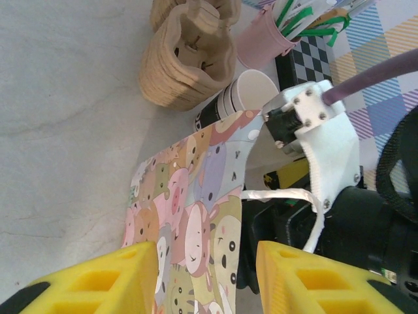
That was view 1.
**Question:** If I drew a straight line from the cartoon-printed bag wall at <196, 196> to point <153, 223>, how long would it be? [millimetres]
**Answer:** 90 mm

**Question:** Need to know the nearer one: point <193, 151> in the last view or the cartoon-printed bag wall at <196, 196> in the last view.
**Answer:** the cartoon-printed bag wall at <196, 196> in the last view

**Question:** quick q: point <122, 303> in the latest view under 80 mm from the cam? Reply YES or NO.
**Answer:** YES

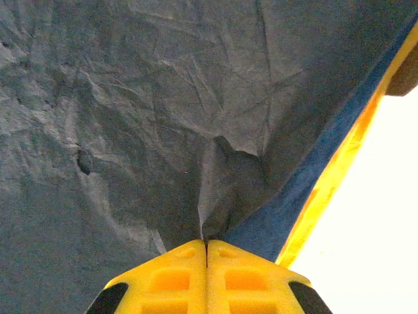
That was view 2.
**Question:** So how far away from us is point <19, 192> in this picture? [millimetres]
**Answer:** 95 mm

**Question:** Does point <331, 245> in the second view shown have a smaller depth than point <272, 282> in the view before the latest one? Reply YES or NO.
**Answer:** NO

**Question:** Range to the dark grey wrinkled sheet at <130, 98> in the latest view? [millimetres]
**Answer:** 85 mm

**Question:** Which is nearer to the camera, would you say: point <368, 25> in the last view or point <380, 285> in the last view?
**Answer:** point <368, 25> in the last view

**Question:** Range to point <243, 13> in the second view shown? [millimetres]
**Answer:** 81 mm

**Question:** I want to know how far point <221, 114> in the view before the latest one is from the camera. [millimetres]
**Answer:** 382 mm

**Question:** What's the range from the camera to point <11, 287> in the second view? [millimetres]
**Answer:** 104 mm

